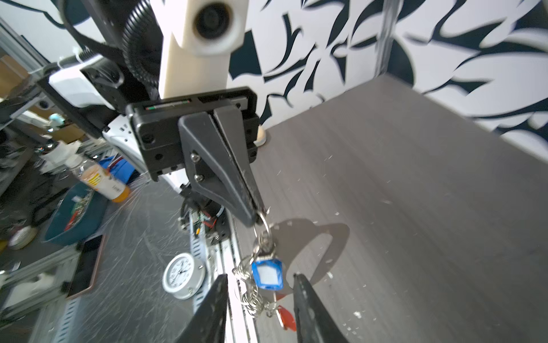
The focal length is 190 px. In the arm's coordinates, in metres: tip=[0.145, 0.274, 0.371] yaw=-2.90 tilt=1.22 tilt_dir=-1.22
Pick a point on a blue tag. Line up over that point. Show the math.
Blue tag: at (265, 282)
Going straight down, the gripper lands at: (312, 338)
Gap right in the picture ≈ -0.007 m
Gap up in the picture ≈ 0.010 m
Picture right, in the arm's axes = (cos(yaw), sin(yaw)) = (cos(-2.90), sin(-2.90)) = (-0.971, -0.239)
Picture up, in the arm's axes = (-sin(yaw), cos(yaw)) = (0.239, -0.971)
Move = gap right · picture right + gap up · picture up = -0.007 · (-0.971, -0.239) + 0.010 · (0.239, -0.971) = (0.009, -0.008) m
Goal = tip + move = (0.145, 0.274) + (0.009, -0.008) = (0.154, 0.266) m
Distance to move = √(0.009² + (-0.008)²) = 0.012 m
Lined up before moving (within 0.02 m)? 0.012 < 0.02, so yes
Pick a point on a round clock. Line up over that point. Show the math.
Round clock: at (185, 270)
Going straight down, the gripper lands at: (312, 338)
Gap right in the picture ≈ -0.265 m
Gap up in the picture ≈ 0.118 m
Picture right, in the arm's axes = (cos(yaw), sin(yaw)) = (cos(-2.90), sin(-2.90)) = (-0.971, -0.239)
Picture up, in the arm's axes = (-sin(yaw), cos(yaw)) = (0.239, -0.971)
Move = gap right · picture right + gap up · picture up = -0.265 · (-0.971, -0.239) + 0.118 · (0.239, -0.971) = (0.286, -0.051) m
Goal = tip + move = (0.145, 0.274) + (0.286, -0.051) = (0.431, 0.223) m
Distance to move = √(0.286² + (-0.051)²) = 0.291 m
Lined up before moving (within 0.02 m)? 0.291 ≥ 0.02, so no
